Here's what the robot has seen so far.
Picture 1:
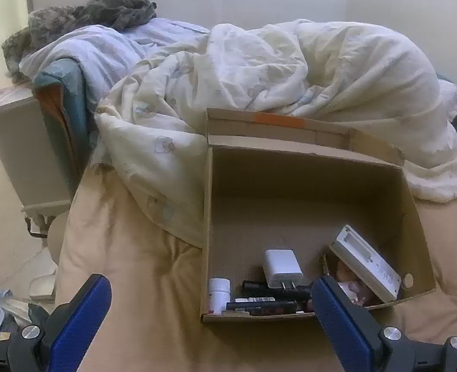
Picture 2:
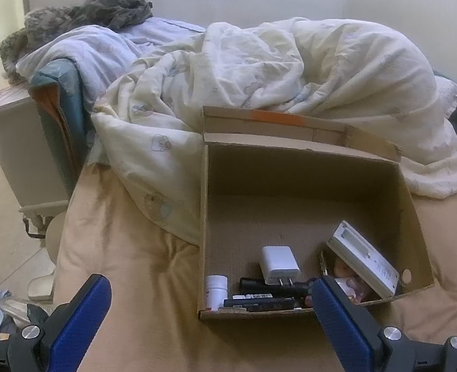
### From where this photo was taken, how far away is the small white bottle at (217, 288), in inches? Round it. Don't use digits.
eleven inches

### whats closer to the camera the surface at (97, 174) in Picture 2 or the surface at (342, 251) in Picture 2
the surface at (342, 251) in Picture 2

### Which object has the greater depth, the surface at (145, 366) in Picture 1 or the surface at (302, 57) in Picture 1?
the surface at (302, 57) in Picture 1

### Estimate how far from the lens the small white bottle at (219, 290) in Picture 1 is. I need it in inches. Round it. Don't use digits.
eleven inches

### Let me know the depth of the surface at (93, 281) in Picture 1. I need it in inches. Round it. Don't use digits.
four inches

